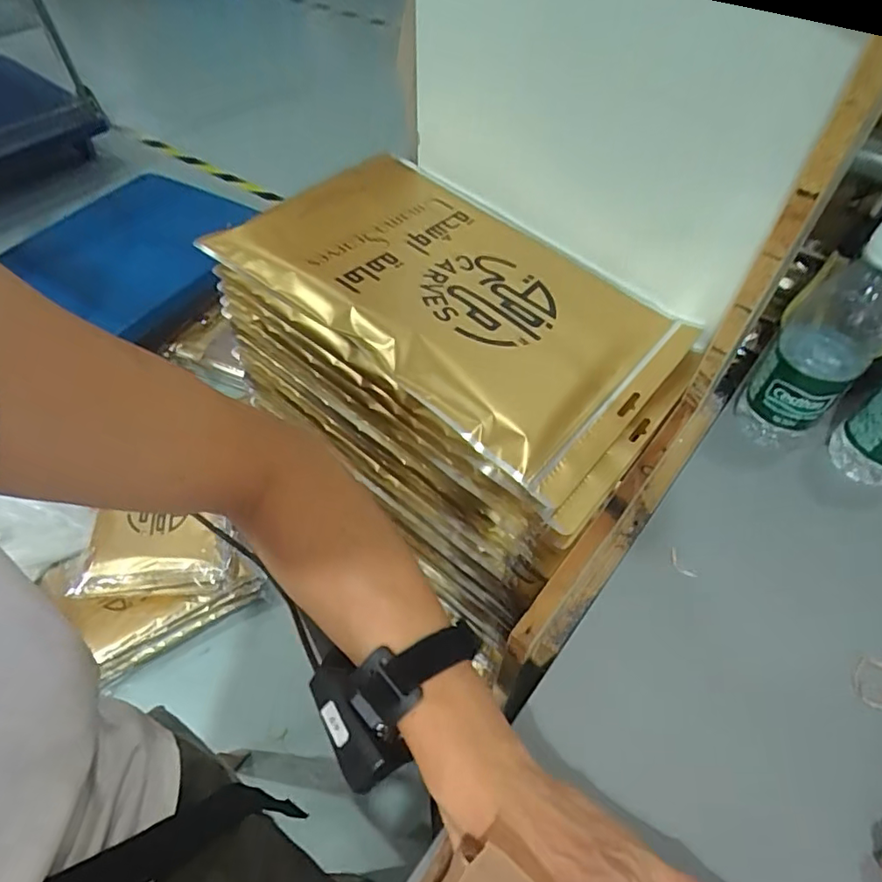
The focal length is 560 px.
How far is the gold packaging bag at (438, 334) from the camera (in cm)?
45.4
